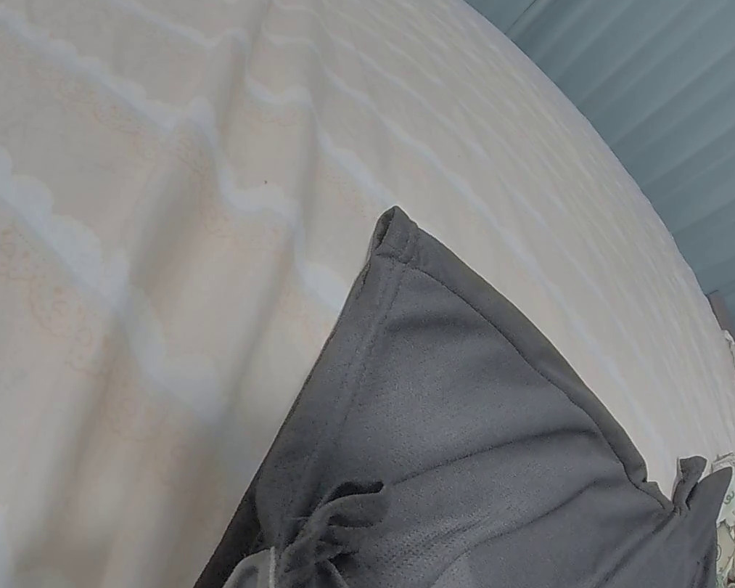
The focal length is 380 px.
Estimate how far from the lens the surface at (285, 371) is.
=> I'd say 12.9 cm.
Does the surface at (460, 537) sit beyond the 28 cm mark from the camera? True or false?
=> False.
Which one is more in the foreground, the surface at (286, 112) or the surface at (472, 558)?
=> The surface at (472, 558).
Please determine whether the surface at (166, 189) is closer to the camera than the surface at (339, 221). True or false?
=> True.
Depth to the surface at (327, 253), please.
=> 16.8 cm.
